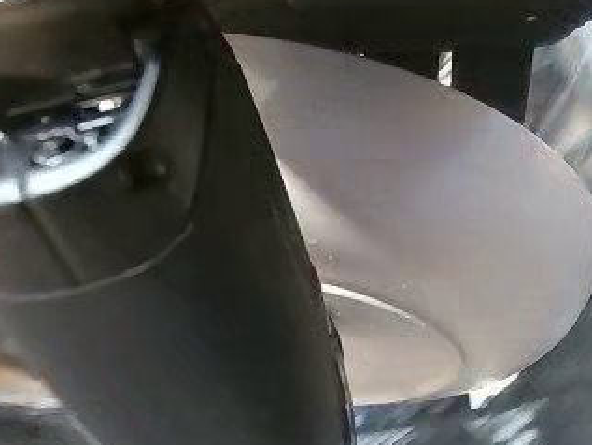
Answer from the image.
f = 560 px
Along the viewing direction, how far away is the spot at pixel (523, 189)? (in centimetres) 10.7 cm
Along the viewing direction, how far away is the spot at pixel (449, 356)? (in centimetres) 13.8 cm
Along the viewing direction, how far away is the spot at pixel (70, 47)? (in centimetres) 5.5 cm
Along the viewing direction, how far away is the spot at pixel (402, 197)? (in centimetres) 10.6 cm
